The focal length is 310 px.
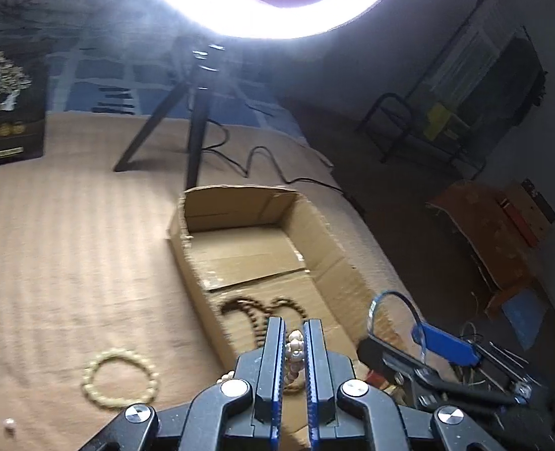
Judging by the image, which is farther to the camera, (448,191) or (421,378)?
(448,191)

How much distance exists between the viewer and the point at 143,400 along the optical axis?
202 millimetres

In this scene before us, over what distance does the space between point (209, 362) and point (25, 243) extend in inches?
8.86

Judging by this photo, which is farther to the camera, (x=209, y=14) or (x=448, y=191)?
(x=448, y=191)

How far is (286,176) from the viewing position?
531mm

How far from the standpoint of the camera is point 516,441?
73 millimetres

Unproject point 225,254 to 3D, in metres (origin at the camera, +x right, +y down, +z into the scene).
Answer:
(-0.058, 0.032, 0.343)

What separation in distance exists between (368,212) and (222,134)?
3.003 ft

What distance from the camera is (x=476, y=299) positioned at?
49.56 inches

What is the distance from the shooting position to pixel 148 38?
78.6 cm

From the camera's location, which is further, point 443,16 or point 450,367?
point 443,16

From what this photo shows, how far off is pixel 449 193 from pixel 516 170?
4.137ft

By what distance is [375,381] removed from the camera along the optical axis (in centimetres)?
25.5

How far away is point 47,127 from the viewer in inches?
13.69

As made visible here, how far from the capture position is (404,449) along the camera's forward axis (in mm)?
51

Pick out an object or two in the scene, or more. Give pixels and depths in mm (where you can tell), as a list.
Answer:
- tan bed cover (13, 258)
- small white bead (9, 427)
- pale beaded bracelet (294, 356)
- cardboard box (184, 233): 262 mm
- yellow beaded bracelet (120, 377)
- tripod (196, 122): 332 mm

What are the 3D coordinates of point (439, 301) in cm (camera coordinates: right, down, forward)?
(65.4, 29.9, 110.1)

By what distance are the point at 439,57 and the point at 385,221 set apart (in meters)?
1.130
